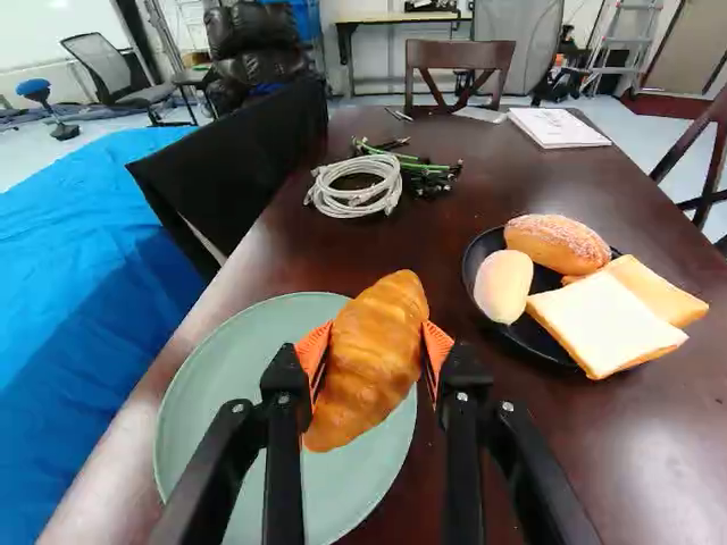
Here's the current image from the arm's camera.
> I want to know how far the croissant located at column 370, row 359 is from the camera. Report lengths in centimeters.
15.3 centimeters
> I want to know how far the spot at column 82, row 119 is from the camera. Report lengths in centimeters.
348.7 centimeters
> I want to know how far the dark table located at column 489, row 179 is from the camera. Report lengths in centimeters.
58.9 centimeters
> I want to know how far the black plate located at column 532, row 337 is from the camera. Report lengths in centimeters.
31.9 centimeters
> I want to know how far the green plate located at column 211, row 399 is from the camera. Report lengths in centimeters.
28.0 centimeters
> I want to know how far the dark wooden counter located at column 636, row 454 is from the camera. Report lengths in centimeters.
24.5 centimeters
